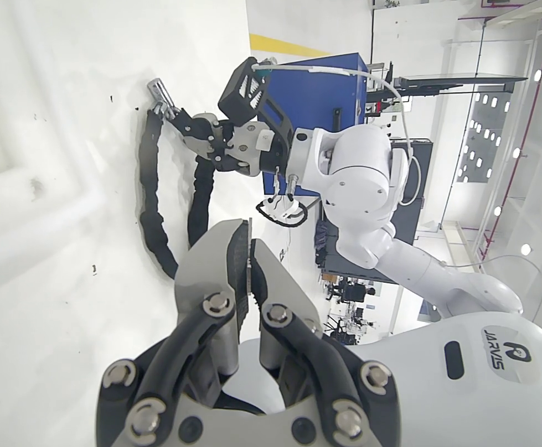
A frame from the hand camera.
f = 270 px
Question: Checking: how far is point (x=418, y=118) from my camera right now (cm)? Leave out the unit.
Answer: 614.4

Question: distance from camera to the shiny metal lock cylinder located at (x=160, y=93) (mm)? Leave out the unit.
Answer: 333

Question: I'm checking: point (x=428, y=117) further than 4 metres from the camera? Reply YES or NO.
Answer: YES

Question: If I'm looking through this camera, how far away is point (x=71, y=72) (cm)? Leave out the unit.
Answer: 23.6

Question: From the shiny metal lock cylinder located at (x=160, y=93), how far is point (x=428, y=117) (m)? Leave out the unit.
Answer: 7.138

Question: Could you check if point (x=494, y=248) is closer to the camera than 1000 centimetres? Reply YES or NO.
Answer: YES

